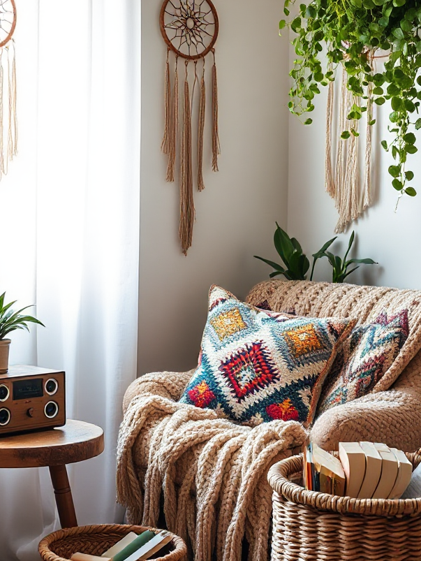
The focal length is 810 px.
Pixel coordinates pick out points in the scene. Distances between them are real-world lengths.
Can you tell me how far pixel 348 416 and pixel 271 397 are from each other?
337mm

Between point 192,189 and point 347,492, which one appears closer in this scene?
point 347,492

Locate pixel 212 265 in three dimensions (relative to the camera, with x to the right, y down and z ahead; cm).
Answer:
(1, -6, 297)

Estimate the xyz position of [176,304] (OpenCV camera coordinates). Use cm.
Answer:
(-12, 9, 288)

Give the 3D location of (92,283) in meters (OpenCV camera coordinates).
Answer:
(-0.38, 0.01, 2.58)

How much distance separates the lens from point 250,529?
6.44ft

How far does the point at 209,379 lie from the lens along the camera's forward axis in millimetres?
2322

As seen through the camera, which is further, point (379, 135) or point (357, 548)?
point (379, 135)

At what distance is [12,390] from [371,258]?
133 cm

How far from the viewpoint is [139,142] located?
2624 mm

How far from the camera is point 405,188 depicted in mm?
2560

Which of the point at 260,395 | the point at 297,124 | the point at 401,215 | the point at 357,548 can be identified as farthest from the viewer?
the point at 297,124

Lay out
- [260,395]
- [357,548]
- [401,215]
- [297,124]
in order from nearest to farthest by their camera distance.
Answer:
[357,548] < [260,395] < [401,215] < [297,124]

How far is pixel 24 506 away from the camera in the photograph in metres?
2.42

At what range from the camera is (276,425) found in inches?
78.7

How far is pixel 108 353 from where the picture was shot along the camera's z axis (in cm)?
258

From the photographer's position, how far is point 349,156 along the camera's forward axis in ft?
9.18

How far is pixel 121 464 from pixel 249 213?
3.92 feet

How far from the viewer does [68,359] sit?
99.5 inches

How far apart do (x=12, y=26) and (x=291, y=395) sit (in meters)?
1.34

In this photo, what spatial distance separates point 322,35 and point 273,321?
2.89ft

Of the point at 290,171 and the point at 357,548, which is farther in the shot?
the point at 290,171

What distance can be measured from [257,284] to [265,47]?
941 mm
